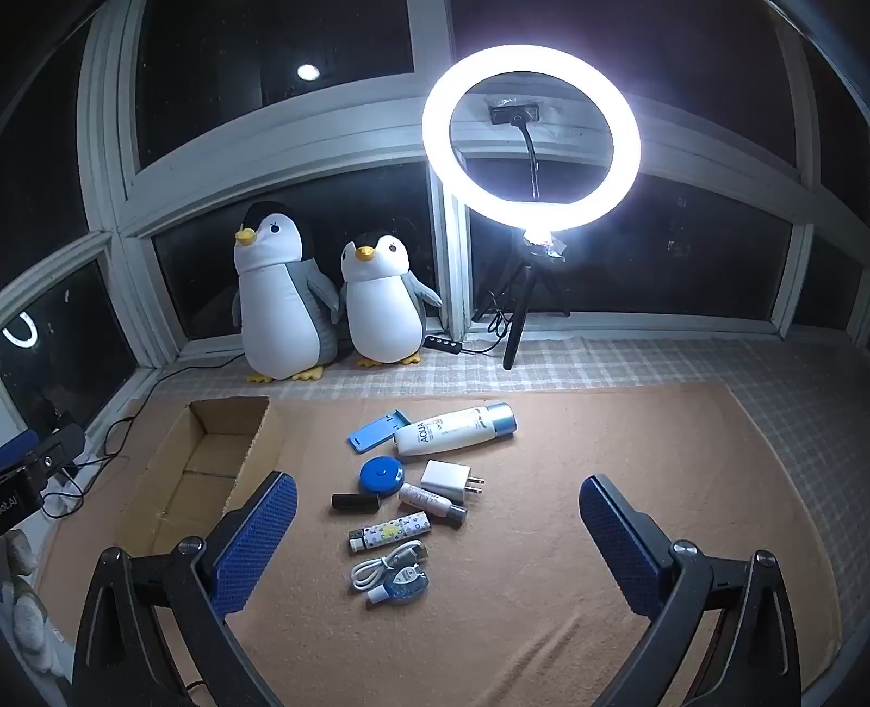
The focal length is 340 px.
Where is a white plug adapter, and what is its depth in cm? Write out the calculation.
Position in the image: (445, 479)
Edge pixels: (425, 469), (481, 492)
Apparent size = sqrt((481 - 425)^2 + (492 - 469)^2) = 61 px
Real size: about 6.3 cm
Distance = focal length * real size / apparent size = 340 * 6.3 / 61 = 35.1 cm
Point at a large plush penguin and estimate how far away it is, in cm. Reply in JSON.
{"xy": [288, 335], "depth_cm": 48.9}
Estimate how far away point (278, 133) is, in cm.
36.8
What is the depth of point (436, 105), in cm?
28.5
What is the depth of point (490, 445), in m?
0.395
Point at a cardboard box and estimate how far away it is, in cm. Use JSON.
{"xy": [222, 447], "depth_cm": 40.6}
